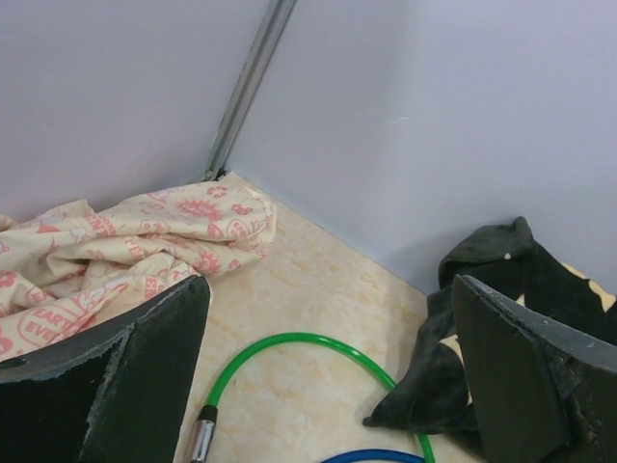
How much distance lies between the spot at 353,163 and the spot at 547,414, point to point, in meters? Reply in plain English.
I'd say 0.711 m.

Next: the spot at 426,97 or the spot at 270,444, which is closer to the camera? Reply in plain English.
The spot at 270,444 sits closer.

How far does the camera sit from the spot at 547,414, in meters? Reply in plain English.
That's 0.077 m.

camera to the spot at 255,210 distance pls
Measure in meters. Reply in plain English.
Roughly 0.585 m.

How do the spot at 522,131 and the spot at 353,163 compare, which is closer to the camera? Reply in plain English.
Should be the spot at 522,131.

